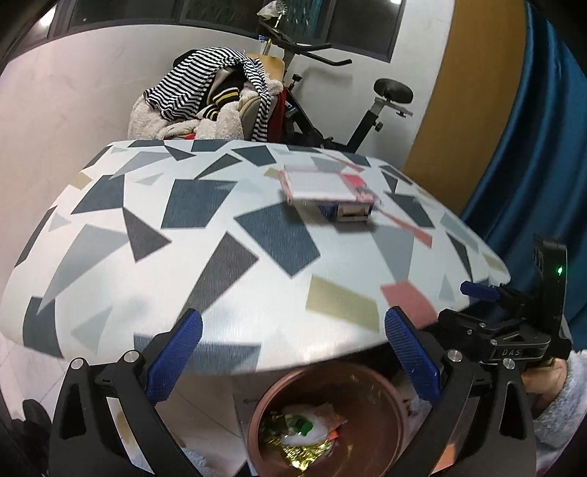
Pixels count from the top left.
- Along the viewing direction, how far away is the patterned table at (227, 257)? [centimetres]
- Close to 25.5 cm.
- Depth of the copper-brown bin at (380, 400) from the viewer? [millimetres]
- About 315 mm from the camera.
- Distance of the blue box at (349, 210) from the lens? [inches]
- 13.6 in, roughly.
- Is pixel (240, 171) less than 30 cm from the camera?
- no
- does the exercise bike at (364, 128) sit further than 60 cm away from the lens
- yes
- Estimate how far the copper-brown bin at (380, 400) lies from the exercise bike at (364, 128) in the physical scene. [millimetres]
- Looks like 1117 mm.
